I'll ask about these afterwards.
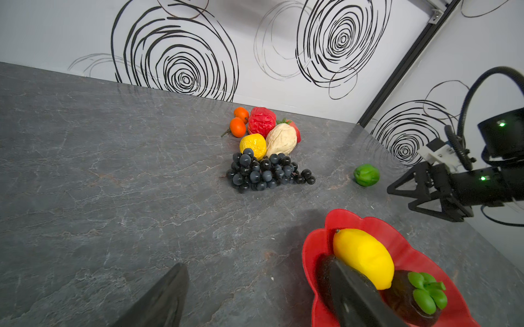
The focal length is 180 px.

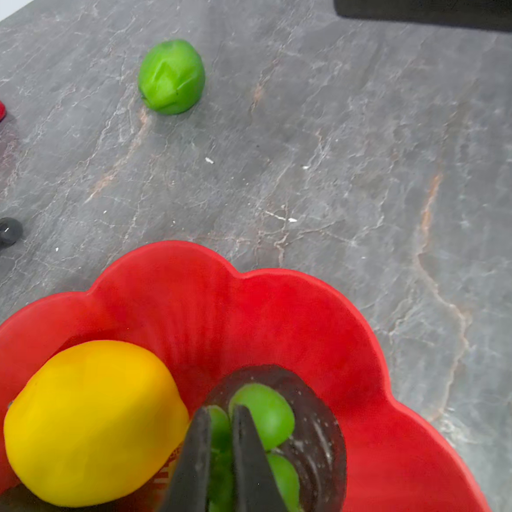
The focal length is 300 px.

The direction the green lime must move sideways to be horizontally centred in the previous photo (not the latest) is left.
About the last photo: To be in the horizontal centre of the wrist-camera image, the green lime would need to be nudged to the right.
